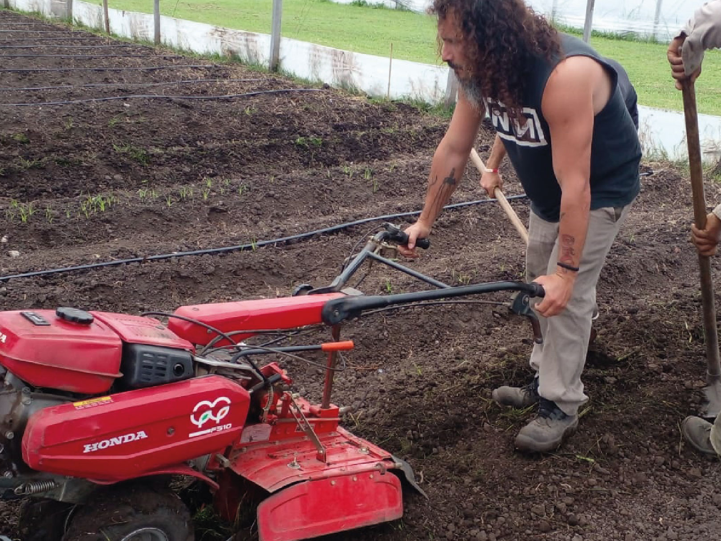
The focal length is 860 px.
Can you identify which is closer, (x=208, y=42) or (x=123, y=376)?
(x=123, y=376)

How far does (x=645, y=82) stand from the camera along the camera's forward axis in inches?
509

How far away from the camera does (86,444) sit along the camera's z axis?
2.22 metres

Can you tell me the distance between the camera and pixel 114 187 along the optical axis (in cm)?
675

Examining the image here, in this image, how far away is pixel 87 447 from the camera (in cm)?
223

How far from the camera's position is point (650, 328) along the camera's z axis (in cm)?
439

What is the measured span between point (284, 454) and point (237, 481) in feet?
0.61

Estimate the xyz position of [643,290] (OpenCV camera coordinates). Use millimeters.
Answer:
(1698, 123, 5062)

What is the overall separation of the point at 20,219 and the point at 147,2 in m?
19.5

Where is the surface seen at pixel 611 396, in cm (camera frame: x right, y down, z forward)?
(111, 56, 374)

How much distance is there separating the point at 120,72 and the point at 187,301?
7.31 meters

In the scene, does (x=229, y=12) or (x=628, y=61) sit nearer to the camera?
(x=628, y=61)

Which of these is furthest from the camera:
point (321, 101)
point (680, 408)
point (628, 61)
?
point (628, 61)

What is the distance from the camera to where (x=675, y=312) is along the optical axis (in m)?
4.60

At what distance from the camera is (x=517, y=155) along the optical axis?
10.3ft

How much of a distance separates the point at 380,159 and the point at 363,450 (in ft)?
17.0

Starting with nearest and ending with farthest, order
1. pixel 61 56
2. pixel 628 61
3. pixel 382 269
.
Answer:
1. pixel 382 269
2. pixel 61 56
3. pixel 628 61

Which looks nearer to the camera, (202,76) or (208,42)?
(202,76)

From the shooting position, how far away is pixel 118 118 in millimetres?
8219

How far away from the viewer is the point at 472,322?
453cm

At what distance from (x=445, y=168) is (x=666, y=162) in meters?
5.15

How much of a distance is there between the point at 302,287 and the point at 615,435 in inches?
57.3

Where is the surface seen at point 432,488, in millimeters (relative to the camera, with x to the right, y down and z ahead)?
(259, 782, 3083)
